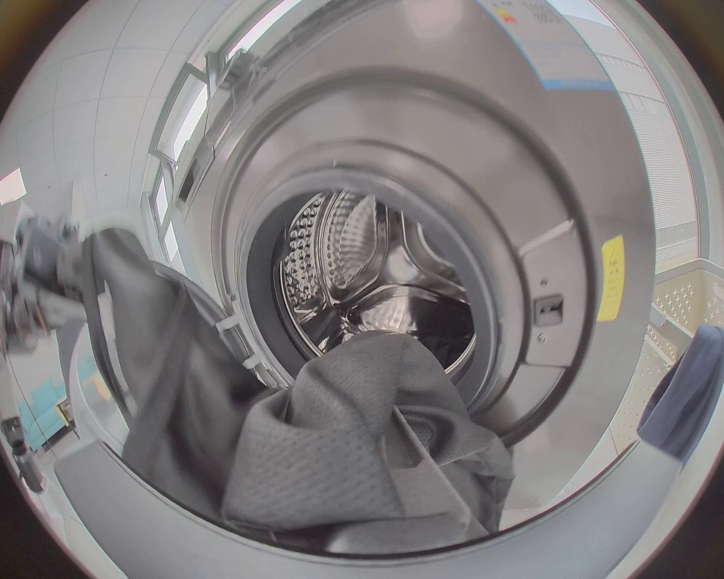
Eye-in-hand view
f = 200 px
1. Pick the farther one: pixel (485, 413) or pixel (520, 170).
pixel (485, 413)
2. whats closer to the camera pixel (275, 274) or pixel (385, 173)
pixel (385, 173)
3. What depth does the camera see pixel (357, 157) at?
12.6 cm
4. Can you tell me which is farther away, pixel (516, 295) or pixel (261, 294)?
pixel (261, 294)
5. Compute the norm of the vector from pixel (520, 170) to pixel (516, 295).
7.9 cm
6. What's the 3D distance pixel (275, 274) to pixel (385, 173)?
23.9 cm
